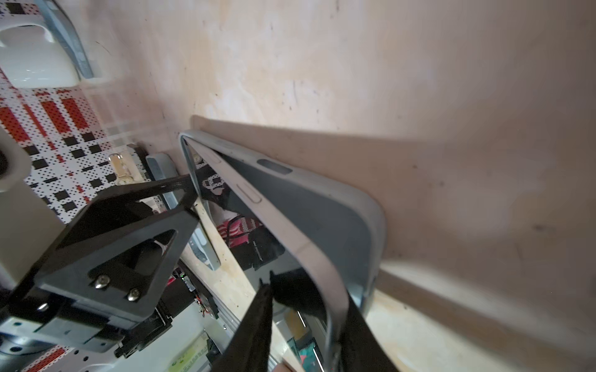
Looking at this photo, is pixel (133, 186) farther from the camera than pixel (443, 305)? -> yes
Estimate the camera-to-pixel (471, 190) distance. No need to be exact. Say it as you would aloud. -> fifty-five millimetres
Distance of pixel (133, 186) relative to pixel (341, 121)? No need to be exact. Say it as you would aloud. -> one hundred eighty-seven millimetres
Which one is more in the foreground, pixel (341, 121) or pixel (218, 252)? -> pixel (341, 121)
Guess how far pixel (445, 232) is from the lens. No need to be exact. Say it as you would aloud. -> sixty-four millimetres
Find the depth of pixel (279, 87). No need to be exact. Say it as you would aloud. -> eighty-two millimetres
